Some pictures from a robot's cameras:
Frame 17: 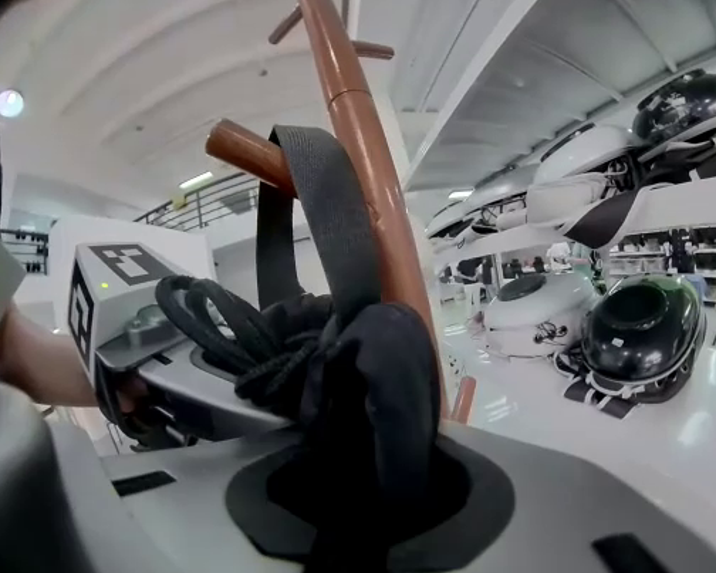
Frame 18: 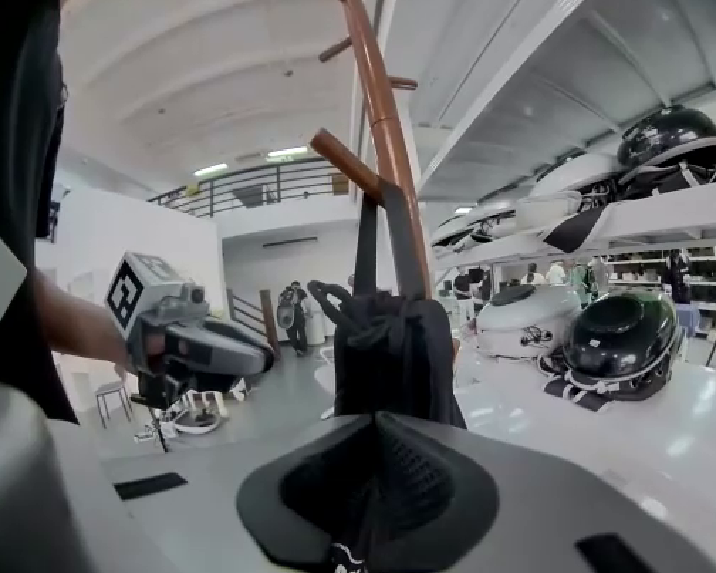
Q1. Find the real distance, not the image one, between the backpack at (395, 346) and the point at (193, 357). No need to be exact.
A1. Roughly 18 cm in a straight line.

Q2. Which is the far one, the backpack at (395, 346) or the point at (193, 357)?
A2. I'd go with the point at (193, 357).

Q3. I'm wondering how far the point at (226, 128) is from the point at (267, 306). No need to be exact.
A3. Approximately 373 cm.

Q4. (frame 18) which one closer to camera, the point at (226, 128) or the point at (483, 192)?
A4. The point at (483, 192) is nearer the lens.

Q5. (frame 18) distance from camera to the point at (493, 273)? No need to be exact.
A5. 131 cm.

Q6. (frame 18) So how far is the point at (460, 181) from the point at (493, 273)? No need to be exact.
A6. 66 cm

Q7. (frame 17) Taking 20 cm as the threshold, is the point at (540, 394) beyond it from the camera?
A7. Yes

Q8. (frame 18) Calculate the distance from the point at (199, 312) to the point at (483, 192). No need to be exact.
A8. Best guess: 156 cm.

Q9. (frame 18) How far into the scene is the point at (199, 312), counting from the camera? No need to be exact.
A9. I'd say 22 cm.

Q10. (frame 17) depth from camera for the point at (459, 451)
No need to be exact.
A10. I'd estimate 6 cm.

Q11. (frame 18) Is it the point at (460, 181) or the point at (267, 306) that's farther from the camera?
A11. Farther: the point at (267, 306)

